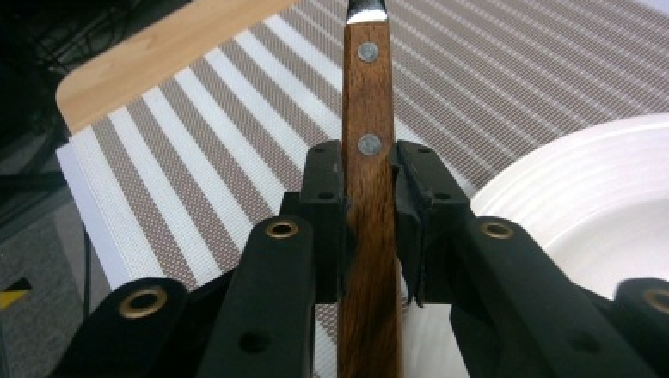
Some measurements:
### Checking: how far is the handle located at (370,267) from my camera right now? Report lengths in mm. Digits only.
95

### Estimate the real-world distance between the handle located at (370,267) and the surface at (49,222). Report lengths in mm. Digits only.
1305

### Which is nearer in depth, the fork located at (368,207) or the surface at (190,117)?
fork located at (368,207)

